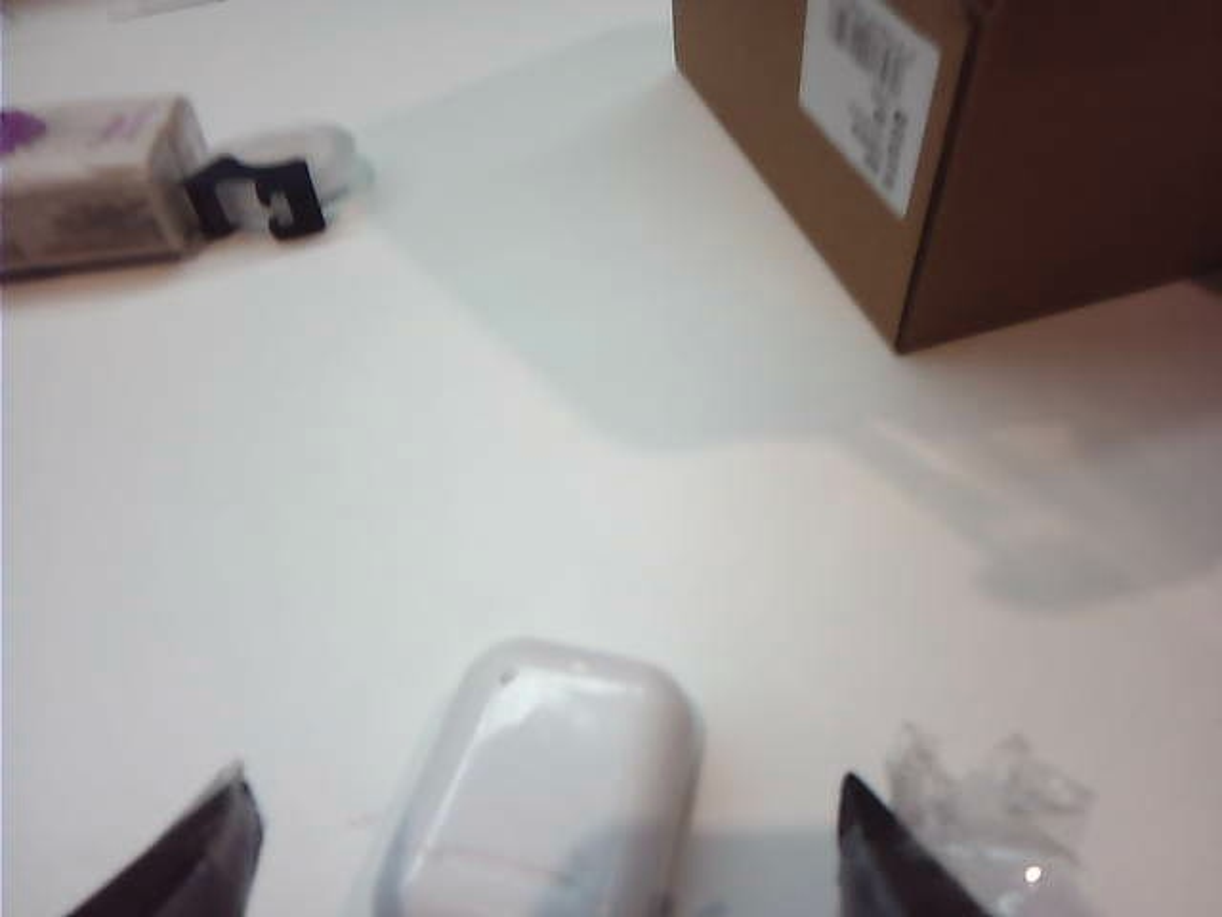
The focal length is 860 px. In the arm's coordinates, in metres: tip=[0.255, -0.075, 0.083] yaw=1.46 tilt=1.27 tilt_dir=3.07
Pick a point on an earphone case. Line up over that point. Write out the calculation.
Earphone case: at (545, 784)
Spot straight below the gripper: below the image
Offset right in the image ≈ -0.008 m
Offset up in the image ≈ 0.020 m
Image right, in the arm's axes = (cos(yaw), sin(yaw)) = (cos(1.46), sin(1.46)) = (0.111, 0.994)
Image up, in the arm's axes = (-sin(yaw), cos(yaw)) = (-0.994, 0.111)
Move = offset right · image right + offset up · image up = -0.008 · (0.111, 0.994) + 0.020 · (-0.994, 0.111) = (-0.021, -0.006) m
Target = tip + move = (0.255, -0.075) + (-0.021, -0.006) = (0.234, -0.081) m
Distance to move = √((-0.021)² + (-0.006)²) = 0.022 m
Already lined up (within 0.02 m)? 0.022 ≥ 0.02, so no
